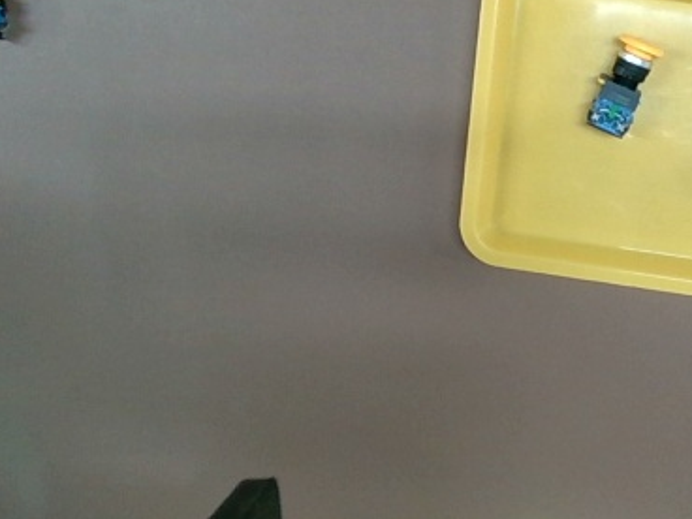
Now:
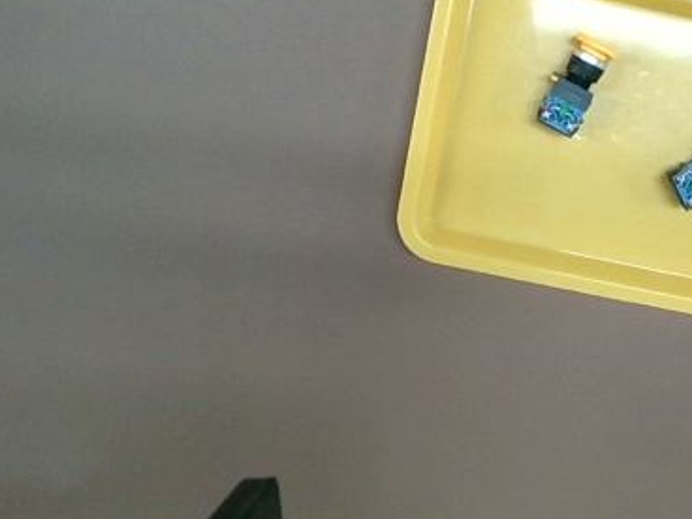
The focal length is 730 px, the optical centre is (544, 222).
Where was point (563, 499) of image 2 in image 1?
[637, 486]
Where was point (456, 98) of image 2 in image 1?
[507, 106]
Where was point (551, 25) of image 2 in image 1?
[596, 28]
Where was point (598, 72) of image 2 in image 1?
[644, 72]
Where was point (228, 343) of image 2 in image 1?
[314, 348]
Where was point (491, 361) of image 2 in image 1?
[559, 357]
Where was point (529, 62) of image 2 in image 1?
[576, 66]
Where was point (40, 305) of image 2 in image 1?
[149, 320]
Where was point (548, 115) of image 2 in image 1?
[597, 118]
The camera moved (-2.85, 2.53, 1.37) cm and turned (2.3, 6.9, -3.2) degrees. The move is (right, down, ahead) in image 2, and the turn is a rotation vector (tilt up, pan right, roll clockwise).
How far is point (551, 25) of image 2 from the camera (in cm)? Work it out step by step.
Match in image 1: (596, 28)
Lens distortion: small
Corrected for the turn = (596, 28) rotated by (-2.3, -6.9, 3.2) degrees = (518, 60)
Shift in y = 60 - 25 = 35 px
Pixels from centre = 60 - 222 = -162 px
Depth = (focal length · move down - pixels from centre · move ahead) / shift = (730 · 2.53 - (-162) · 1.37) / 35 = (1846.9 - (-221.94)) / 35 = 2068.84 / 35 = 59.1 cm
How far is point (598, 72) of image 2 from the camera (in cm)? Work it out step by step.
Match in image 1: (644, 72)
Lens distortion: small
Corrected for the turn = (644, 72) rotated by (-2.3, -6.9, 3.2) degrees = (562, 107)
Shift in x = 562 - 598 = -36 px
Pixels from centre = 562 - 544 = 18 px
Depth = (focal length · move right - pixels from centre · move ahead) / shift = (730 · (-2.85) - 18 · 1.37) / (-36) = (-2080.5 - 24.66) / (-36) = -2105.16 / (-36) = 58.5 cm
